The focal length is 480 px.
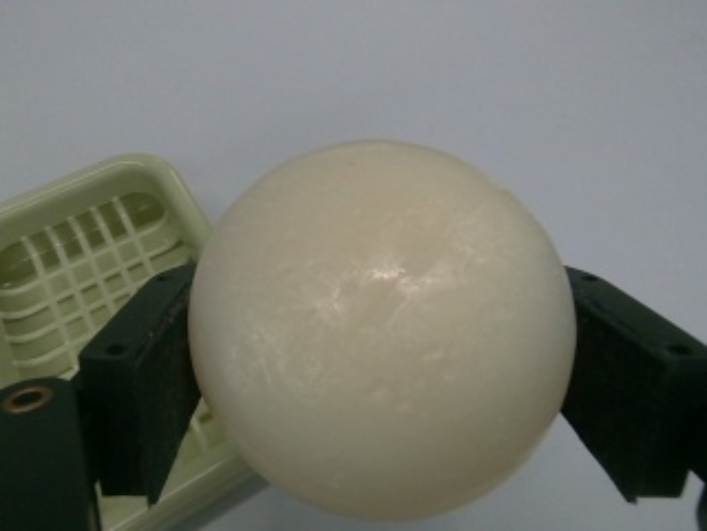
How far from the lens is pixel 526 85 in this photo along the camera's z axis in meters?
0.260

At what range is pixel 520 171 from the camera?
0.231 metres

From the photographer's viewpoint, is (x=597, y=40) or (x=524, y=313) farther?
(x=597, y=40)

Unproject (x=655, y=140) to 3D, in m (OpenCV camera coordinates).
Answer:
(0.149, -0.062, 0.248)

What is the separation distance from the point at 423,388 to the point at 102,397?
0.045 metres

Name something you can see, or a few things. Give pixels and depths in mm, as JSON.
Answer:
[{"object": "cream ball", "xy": [383, 332], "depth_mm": 69}, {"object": "pale green slotted tray", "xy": [58, 259], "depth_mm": 171}]

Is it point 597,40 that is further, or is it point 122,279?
point 597,40

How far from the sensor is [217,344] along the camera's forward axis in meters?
0.073

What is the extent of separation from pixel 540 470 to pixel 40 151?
0.809 feet

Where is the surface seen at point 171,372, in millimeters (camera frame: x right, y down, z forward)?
(-29, 17, 75)

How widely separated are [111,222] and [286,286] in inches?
5.43

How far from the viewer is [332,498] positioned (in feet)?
0.224

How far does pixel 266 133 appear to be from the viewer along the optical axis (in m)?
0.229

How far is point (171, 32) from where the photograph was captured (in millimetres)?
257

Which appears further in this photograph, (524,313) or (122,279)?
(122,279)

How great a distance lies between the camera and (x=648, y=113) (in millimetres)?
257

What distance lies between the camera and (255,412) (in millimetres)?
69

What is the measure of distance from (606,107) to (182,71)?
0.221 meters
